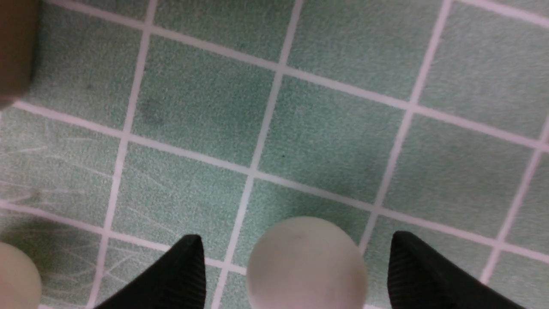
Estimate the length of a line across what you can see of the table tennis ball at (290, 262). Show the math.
Physical size ≈ 3.7 cm
Opposite edges: (248, 262), (364, 262)
Apparent size = 364 − 248 = 116 px
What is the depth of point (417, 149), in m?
0.140
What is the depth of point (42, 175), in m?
0.146
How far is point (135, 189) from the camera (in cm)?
14.6
